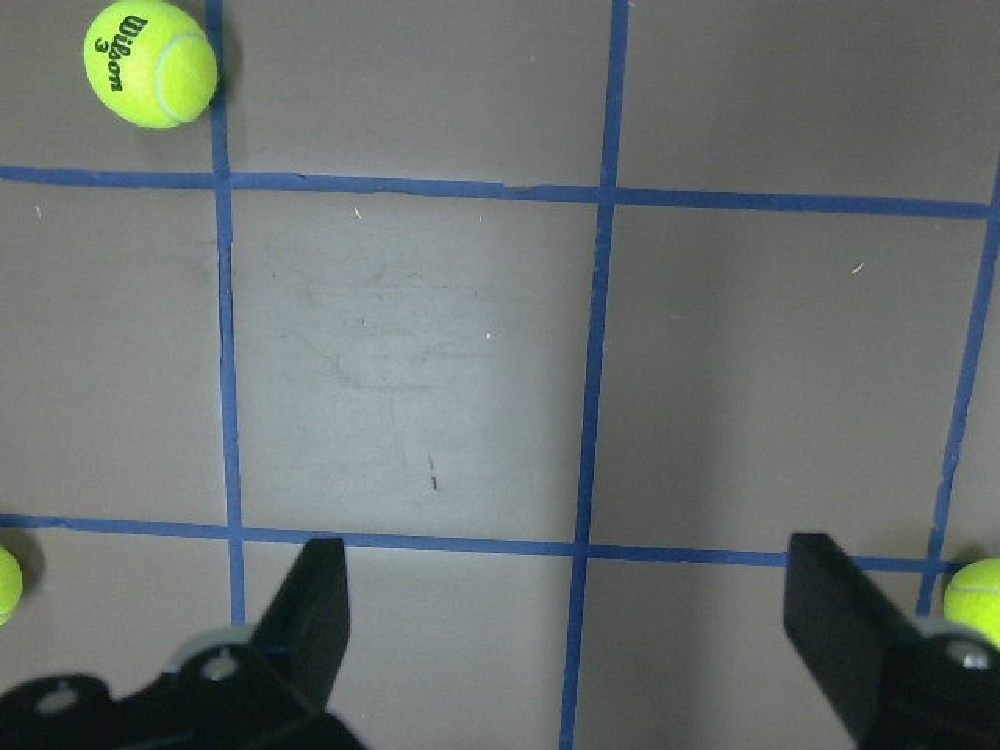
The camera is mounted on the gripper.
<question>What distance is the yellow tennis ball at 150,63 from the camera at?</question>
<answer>0.383 m</answer>
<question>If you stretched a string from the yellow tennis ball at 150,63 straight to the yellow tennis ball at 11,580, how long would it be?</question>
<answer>0.351 m</answer>
